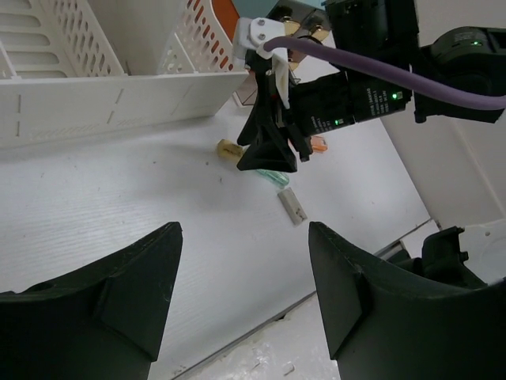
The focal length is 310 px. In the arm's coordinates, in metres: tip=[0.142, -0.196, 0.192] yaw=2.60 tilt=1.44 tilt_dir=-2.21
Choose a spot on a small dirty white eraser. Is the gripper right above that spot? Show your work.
Small dirty white eraser: pixel (290, 202)
Spot straight below the gripper: (131, 296)
Offset right in the image ~ 0.196 m
Offset up in the image ~ 0.154 m
Image right, in the arm's axes = (cos(yaw), sin(yaw)) = (cos(2.60), sin(2.60)) = (-0.857, 0.516)
Image up, in the arm's axes = (-sin(yaw), cos(yaw)) = (-0.516, -0.857)
Move = offset right * image right + offset up * image up = 0.196 * (-0.857, 0.516) + 0.154 * (-0.516, -0.857) = (-0.247, -0.031) m
New position = tip + move = (0.142, -0.196) + (-0.247, -0.031) = (-0.105, -0.227) m
Length of the move = sqrt((-0.247)**2 + (-0.031)**2) = 0.249 m
Lined up (within 0.02 m)? 0.249 >= 0.02, so no
